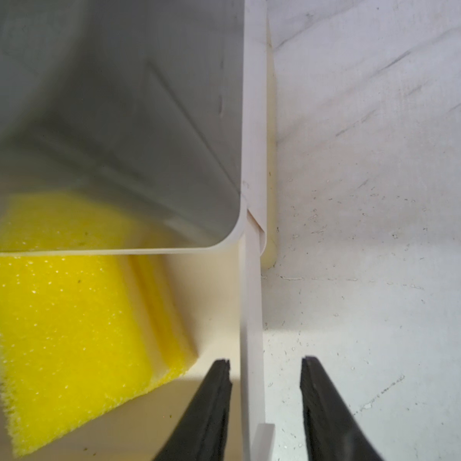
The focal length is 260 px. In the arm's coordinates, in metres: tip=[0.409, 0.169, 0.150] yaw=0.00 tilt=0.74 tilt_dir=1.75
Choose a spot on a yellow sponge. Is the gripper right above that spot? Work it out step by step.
Yellow sponge: pixel (66, 319)
Where the gripper would land: (289, 331)
Gap right in the picture ≈ -0.098 m
Gap up in the picture ≈ 0.015 m
Picture right, in the arm's axes = (cos(yaw), sin(yaw)) = (cos(0.00), sin(0.00)) = (1.000, 0.000)
Picture up, in the arm's axes = (-sin(yaw), cos(yaw)) = (0.000, 1.000)
Move = gap right * picture right + gap up * picture up = -0.098 * (1.000, 0.000) + 0.015 * (0.000, 1.000) = (-0.098, 0.015) m
Goal = tip + move = (0.409, 0.169) + (-0.098, 0.015) = (0.311, 0.184) m
Distance to move = sqrt((-0.098)^2 + 0.015^2) = 0.099 m
Lined up (within 0.02 m)? 0.099 >= 0.02, so no
